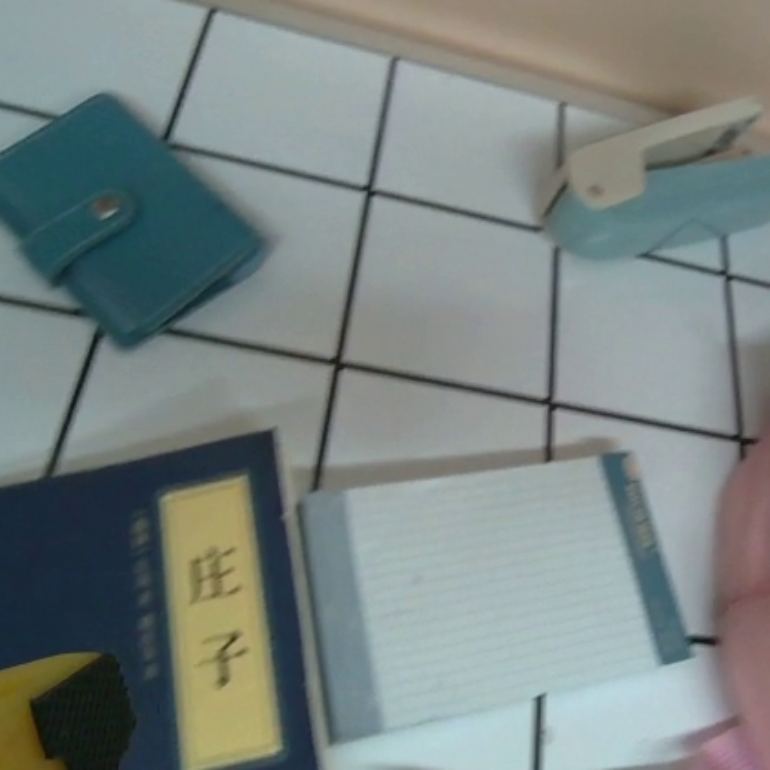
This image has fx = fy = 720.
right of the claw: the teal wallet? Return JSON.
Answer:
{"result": false}
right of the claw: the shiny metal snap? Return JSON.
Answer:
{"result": false}
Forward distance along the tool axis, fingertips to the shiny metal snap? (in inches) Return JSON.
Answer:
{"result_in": 9.4}
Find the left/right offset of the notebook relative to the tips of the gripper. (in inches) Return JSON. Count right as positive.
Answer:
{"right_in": 0.3}
